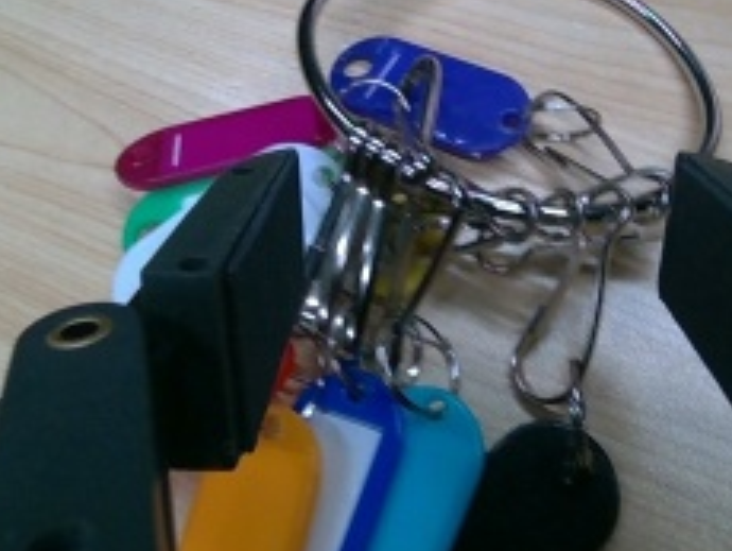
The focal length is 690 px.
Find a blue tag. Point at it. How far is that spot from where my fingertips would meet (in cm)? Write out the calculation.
Where the fingertips would meet: at (483, 218), depth ≈ 11.2 cm
Blue tag: at (440, 466), depth ≈ 10.6 cm
Ahead = object depth - fingertip depth = 10.6 - 11.2 = -0.6 cm
Right of the fingertips ≈ -0.7 cm
Down from the fingertips ≈ 3.8 cm
Total distance = √(ahead² + right² + down²) = √((-0.6)² + (-0.7)² + 3.8²) = 3.9 cm
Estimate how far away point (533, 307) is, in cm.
12.8
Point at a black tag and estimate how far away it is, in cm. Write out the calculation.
Location: (545, 508)
Edges: (478, 492), (619, 492)
Size in pixels = 619 - 478 = 141 px
True size ≈ 2.2 cm
Depth = focal length × true size / size in pixels = 690 × 2.2 / 141 = 10.8 cm
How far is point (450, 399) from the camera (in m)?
0.11
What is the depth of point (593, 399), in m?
0.12
